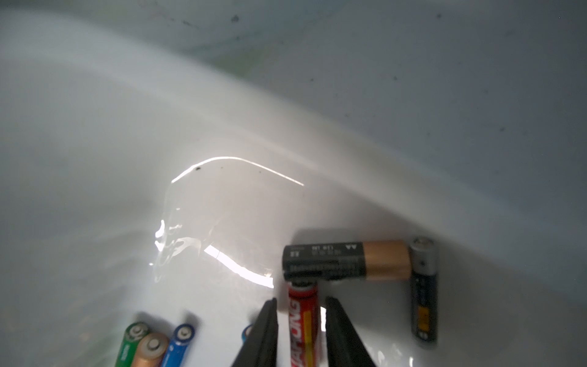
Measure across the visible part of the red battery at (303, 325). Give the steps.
True span ≈ 1.2 cm
Edge pixels: (289, 325), (318, 325)
Span in pixels = 318 - 289 = 29 px
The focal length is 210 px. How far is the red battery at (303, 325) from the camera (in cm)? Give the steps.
Distance = focal length × true span / span in pixels = 210 × 1.2 / 29 = 8.7 cm
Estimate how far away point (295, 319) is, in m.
0.087
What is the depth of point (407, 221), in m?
0.087
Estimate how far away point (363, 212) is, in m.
0.089
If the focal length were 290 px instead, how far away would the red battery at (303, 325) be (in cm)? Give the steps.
Distance = focal length × true span / span in pixels = 290 × 1.2 / 29 = 12.0 cm
